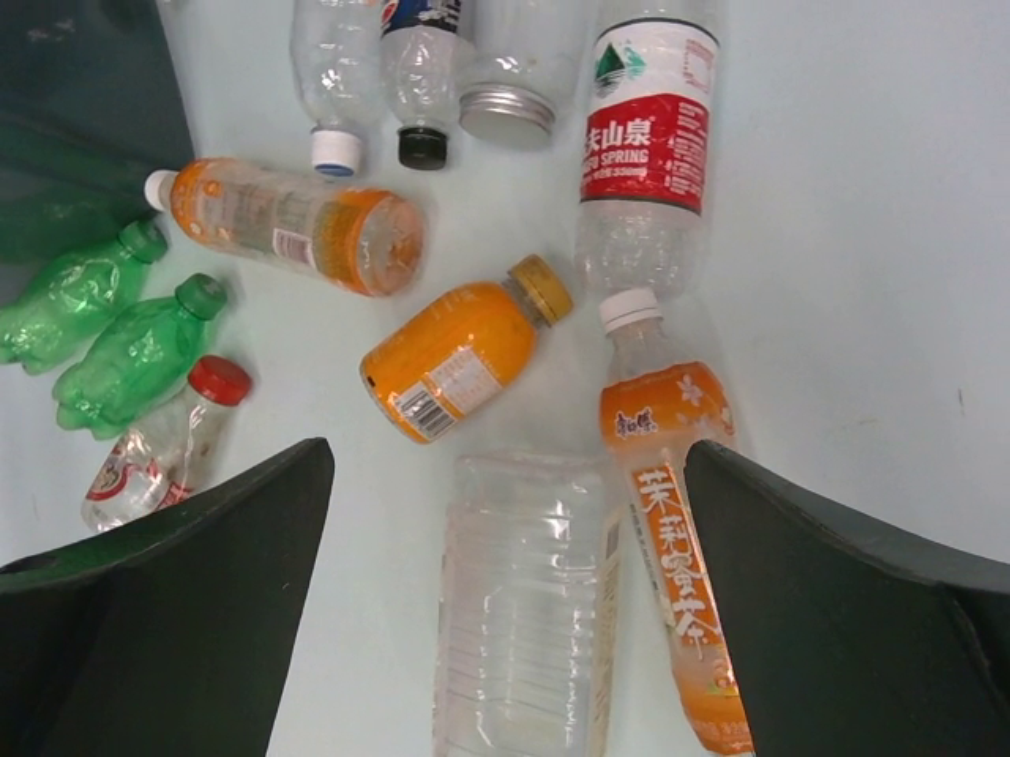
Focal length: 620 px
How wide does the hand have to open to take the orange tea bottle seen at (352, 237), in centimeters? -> 5.6 centimeters
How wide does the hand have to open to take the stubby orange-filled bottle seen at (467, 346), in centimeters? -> 6.0 centimeters
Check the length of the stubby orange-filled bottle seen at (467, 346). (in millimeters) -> 116 millimeters
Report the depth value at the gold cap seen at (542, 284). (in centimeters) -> 33.2 centimeters
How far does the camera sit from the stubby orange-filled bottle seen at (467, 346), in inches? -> 12.7 inches
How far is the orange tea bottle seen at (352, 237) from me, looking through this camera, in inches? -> 13.8 inches
